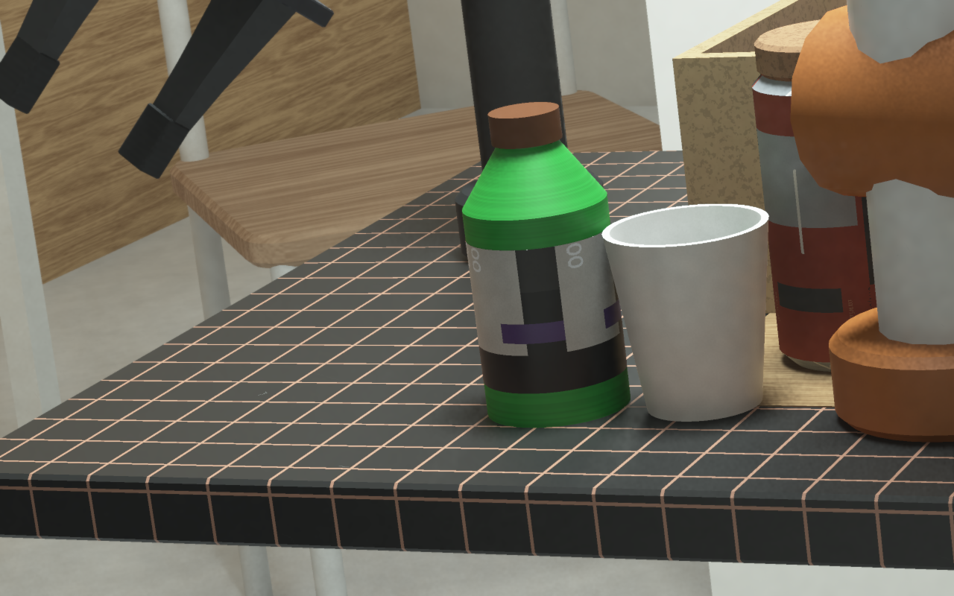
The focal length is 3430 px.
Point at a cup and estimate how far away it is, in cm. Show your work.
Location: (694, 306)
Opposite edges: (622, 312), (765, 312)
Size in pixels = 765 - 622 = 143 px
Physical size ≈ 5.9 cm
Distance = focal length × physical size / size in pixels = 3430 × 5.9 / 143 = 141.5 cm
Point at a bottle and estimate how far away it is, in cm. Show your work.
Location: (542, 279)
Opposite edges: (522, 104), (561, 425)
Size in pixels = √((561 - 522)² + (425 - 104)²) = 323 px
Physical size ≈ 13.6 cm
Distance = focal length × physical size / size in pixels = 3430 × 13.6 / 323 = 144.4 cm
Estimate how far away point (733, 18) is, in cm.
219.5
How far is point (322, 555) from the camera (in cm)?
306.0
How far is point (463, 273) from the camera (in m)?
1.716
